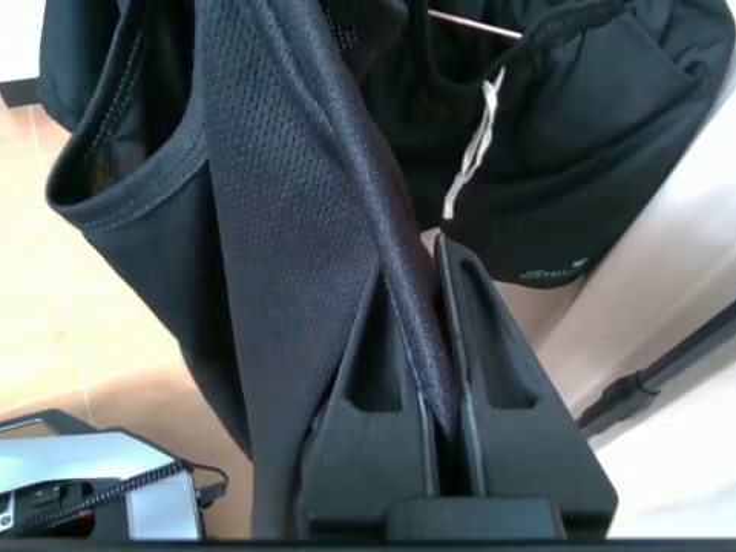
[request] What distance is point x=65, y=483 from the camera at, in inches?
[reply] 31.5 in.
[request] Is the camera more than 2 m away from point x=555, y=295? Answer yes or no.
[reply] No.
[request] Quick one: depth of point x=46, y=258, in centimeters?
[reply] 124.6 cm.
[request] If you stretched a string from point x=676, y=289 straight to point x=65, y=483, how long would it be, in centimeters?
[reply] 94.5 cm.
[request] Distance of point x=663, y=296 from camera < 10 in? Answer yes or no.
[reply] No.
